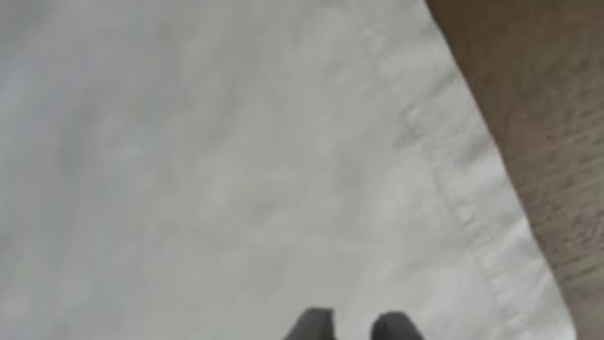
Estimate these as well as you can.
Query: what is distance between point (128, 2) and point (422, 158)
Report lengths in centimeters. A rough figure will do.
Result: Roughly 9 centimetres
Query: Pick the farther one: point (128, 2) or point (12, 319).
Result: Point (12, 319)
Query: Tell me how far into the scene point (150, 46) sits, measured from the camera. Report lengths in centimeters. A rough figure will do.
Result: Roughly 17 centimetres
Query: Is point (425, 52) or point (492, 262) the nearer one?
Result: Point (425, 52)
